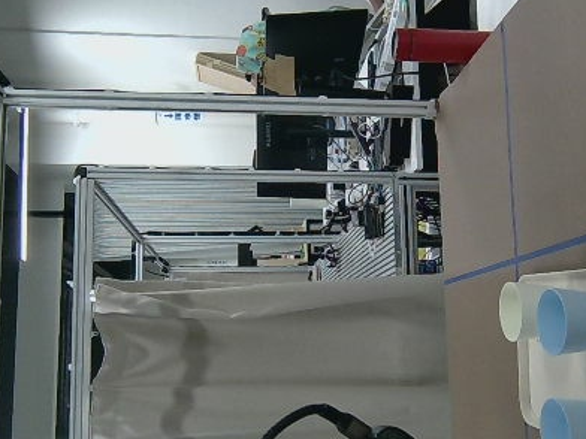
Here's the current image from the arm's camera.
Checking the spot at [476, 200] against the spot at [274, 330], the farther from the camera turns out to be the spot at [274, 330].
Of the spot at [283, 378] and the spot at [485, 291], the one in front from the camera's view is the spot at [485, 291].
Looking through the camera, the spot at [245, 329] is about 6.5 ft away.
